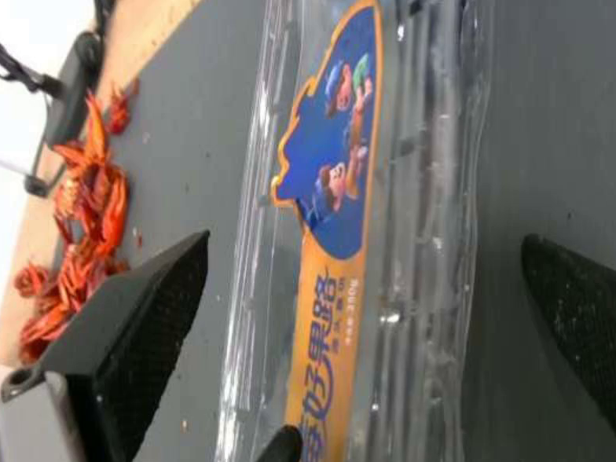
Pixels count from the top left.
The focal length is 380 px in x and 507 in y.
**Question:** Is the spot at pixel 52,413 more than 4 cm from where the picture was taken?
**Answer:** Yes.

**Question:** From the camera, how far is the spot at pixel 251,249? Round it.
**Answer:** 22 cm.

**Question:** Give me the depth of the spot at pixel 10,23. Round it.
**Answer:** 71 cm.

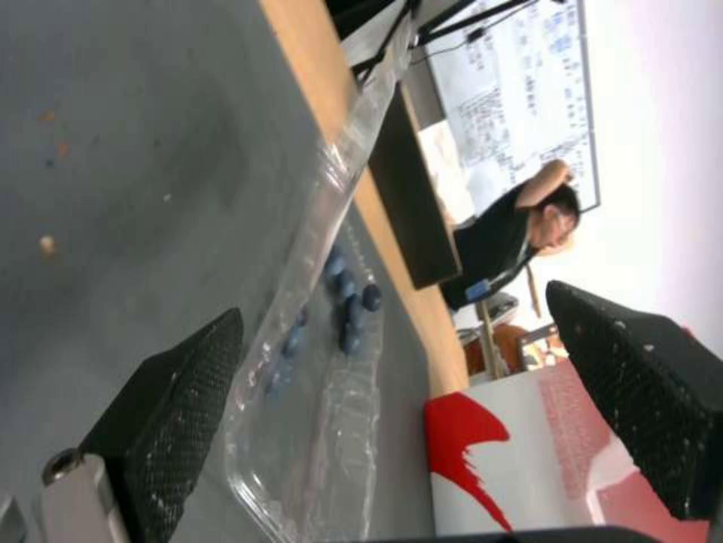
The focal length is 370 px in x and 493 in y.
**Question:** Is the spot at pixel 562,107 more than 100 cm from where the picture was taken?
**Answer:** Yes.

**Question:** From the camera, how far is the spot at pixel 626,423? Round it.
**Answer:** 8 cm.

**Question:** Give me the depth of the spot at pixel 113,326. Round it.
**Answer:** 14 cm.

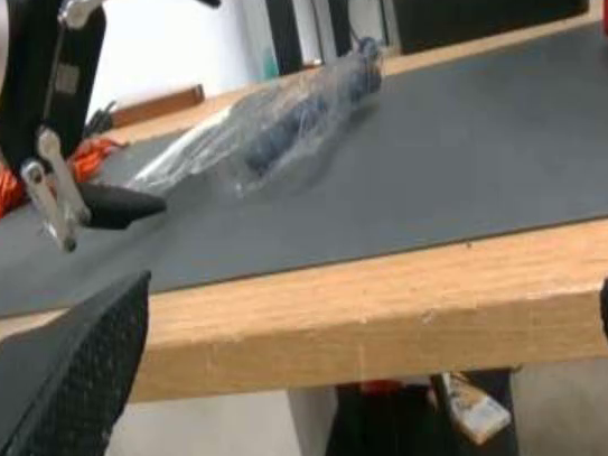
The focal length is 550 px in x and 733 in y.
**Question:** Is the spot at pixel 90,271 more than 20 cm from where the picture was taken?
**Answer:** Yes.

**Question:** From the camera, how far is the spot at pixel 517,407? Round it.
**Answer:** 131 cm.

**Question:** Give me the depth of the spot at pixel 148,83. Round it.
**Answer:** 92 cm.

